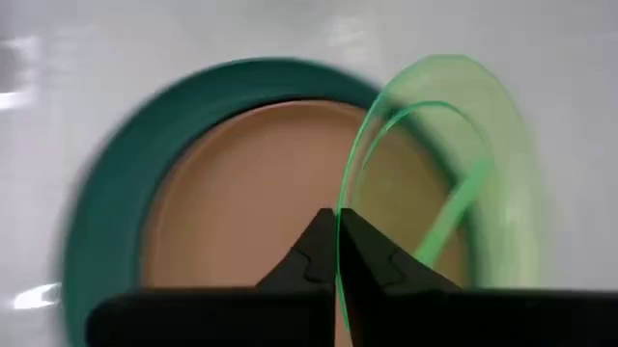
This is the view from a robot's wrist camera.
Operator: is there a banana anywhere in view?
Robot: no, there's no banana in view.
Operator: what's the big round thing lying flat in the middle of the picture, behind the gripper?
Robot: a teal dish with a brown center
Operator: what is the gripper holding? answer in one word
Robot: plate
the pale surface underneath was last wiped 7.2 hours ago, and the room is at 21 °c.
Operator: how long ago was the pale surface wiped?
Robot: it was wiped 7.2 hours ago.
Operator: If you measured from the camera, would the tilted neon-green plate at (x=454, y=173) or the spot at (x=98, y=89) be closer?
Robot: the tilted neon-green plate at (x=454, y=173)
